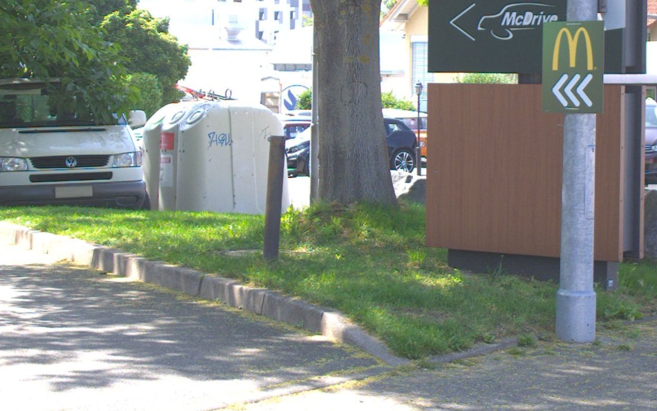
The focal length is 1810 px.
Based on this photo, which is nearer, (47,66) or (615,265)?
(615,265)

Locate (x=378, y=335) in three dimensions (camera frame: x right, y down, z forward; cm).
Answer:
(26, 67, 945)

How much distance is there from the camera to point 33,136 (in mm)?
19807

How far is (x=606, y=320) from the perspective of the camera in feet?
32.8

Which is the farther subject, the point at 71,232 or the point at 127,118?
the point at 127,118

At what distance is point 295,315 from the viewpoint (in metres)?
10.3

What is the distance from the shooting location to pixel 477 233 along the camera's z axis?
11894mm

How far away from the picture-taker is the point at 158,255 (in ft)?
41.8

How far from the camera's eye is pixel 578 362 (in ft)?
30.7

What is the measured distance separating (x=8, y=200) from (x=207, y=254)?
5.75 meters

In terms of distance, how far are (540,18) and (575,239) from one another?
141 centimetres

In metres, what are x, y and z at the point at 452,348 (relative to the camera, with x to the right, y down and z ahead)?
(0.64, 0.73, 9.32)

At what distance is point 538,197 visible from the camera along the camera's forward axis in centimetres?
1163

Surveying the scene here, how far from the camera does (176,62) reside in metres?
63.4

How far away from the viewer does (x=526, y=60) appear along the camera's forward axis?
11.5m

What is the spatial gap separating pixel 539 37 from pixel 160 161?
12005mm

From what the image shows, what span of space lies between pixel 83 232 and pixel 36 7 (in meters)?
7.24

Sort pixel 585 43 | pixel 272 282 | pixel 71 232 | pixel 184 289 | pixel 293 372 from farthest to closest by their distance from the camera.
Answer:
pixel 71 232, pixel 184 289, pixel 272 282, pixel 585 43, pixel 293 372

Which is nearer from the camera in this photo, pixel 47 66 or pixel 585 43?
pixel 585 43

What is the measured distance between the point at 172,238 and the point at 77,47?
6.18 m

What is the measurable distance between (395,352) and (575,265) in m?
2.63

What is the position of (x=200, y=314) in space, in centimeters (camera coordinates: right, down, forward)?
(-76, 64, 1075)

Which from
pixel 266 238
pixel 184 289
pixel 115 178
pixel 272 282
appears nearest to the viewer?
pixel 272 282
